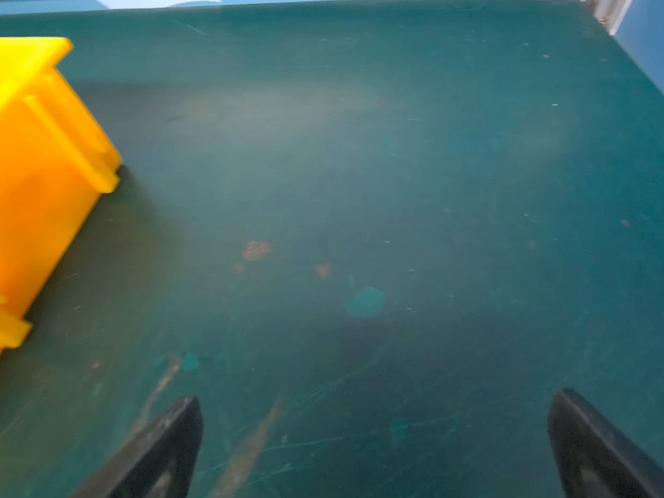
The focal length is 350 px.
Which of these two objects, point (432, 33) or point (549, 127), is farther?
point (432, 33)

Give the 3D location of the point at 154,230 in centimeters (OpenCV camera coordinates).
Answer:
(-10.2, -1.2, 21.6)

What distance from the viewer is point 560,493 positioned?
0.135 meters

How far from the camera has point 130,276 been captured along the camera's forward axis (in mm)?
200

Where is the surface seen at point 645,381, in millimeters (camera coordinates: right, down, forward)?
(138, 54, 150)

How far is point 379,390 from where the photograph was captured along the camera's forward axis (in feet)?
0.524

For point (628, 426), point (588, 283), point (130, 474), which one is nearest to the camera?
point (130, 474)

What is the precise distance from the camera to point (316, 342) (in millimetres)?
173

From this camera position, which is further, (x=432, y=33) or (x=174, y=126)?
(x=432, y=33)

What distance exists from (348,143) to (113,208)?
0.152 m

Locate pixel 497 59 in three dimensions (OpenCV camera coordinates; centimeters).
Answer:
(14.3, -15.3, 28.3)

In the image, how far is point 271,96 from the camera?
276mm

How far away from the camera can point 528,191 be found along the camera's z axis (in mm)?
209

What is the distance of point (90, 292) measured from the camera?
0.647ft

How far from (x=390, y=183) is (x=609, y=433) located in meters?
0.167

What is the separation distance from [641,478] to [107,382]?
19.0 centimetres

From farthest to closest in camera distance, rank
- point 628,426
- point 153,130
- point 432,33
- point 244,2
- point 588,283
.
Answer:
point 244,2 → point 432,33 → point 153,130 → point 588,283 → point 628,426

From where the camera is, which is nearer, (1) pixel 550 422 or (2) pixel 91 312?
(1) pixel 550 422

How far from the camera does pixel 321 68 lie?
292mm

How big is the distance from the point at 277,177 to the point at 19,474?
169mm

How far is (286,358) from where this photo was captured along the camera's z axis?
17.1 cm

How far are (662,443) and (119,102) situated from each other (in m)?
0.378

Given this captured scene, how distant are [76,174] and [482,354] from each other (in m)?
0.231
